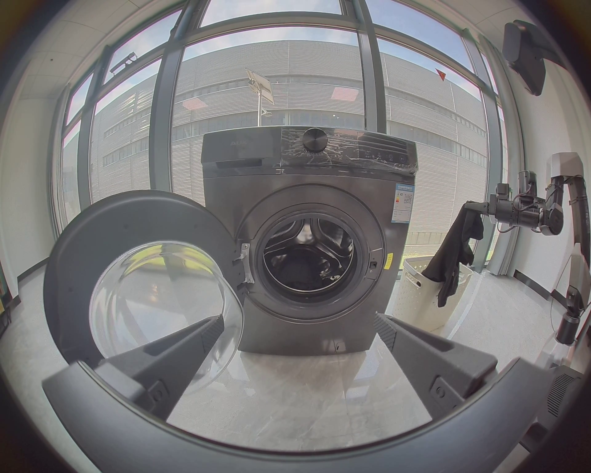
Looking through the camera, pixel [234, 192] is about 39.3 centimetres away.
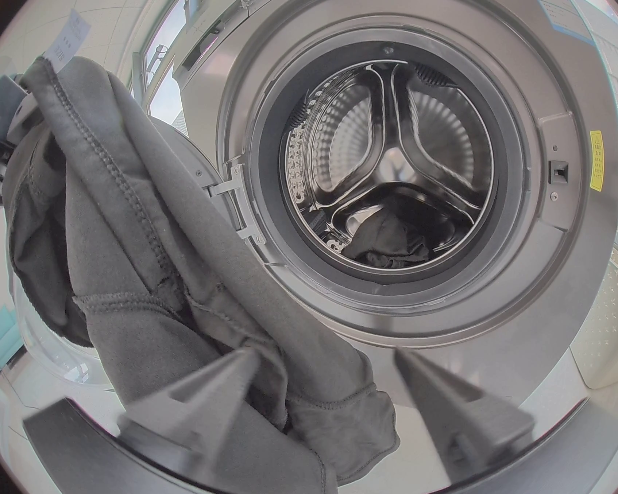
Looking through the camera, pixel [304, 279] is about 29.1 centimetres away.
